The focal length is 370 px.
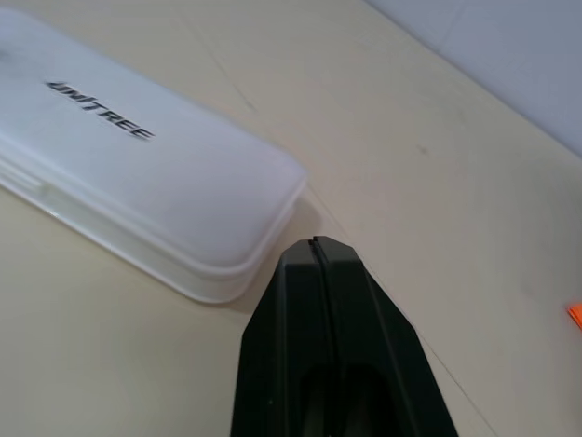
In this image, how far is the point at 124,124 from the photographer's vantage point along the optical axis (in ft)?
0.55

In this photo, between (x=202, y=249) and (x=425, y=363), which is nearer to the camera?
(x=425, y=363)

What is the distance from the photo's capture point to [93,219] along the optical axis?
145mm

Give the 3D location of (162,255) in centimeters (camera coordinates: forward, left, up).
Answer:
(14.2, 5.0, -1.4)

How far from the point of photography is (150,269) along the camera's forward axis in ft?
0.49

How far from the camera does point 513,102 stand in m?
0.46

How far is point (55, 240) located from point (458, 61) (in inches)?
20.80

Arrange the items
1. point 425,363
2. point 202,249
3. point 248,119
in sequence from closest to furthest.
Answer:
point 425,363
point 202,249
point 248,119

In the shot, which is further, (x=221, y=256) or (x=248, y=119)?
(x=248, y=119)

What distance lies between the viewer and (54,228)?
153 millimetres

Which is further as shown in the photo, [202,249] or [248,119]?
[248,119]

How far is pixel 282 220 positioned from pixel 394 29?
0.48 m

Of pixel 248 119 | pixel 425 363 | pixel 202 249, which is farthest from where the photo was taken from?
pixel 248 119

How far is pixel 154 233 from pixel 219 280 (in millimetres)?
31

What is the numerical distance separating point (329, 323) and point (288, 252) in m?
0.02

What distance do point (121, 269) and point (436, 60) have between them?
1.622 feet

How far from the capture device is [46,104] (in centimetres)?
15.9

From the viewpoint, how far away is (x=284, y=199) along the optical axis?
0.17 m

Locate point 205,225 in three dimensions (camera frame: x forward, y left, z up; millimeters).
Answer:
(145, 34, -3)

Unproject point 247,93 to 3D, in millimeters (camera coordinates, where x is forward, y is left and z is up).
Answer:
(287, 34, 98)

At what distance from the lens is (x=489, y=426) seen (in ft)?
0.51

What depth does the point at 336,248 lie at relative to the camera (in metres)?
0.08

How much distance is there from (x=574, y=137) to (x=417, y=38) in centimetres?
25.2
